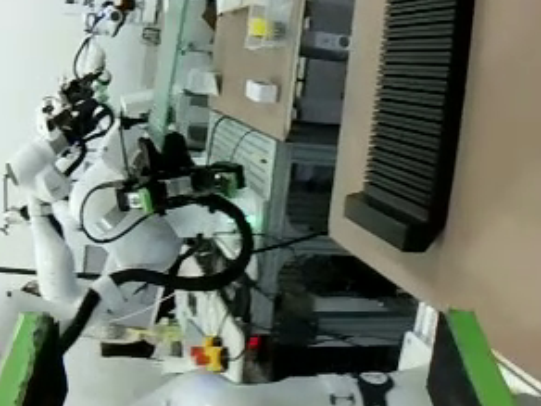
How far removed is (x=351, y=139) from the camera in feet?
3.239

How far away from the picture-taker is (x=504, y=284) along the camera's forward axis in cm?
61.8

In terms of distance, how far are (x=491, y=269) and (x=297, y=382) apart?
14.19 inches

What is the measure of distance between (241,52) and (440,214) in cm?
168.9

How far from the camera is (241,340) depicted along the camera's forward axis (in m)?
2.019

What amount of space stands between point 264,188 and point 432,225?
1.293 metres

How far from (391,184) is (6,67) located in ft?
15.158

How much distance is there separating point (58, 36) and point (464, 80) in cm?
466.2

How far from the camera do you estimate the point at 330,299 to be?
2436mm

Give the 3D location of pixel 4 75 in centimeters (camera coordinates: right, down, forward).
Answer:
(-203.7, -95.8, 476.8)

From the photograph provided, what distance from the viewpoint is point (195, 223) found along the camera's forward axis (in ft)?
6.438

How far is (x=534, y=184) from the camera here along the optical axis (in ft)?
1.917

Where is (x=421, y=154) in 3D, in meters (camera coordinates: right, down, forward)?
(0.170, -0.052, 0.738)

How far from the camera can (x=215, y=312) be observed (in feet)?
7.617

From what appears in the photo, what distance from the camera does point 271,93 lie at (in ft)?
6.284

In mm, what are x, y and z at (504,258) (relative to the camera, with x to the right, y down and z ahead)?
(226, 57, 619)

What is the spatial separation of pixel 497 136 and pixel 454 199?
0.097m

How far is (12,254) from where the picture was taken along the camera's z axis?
16.668 ft
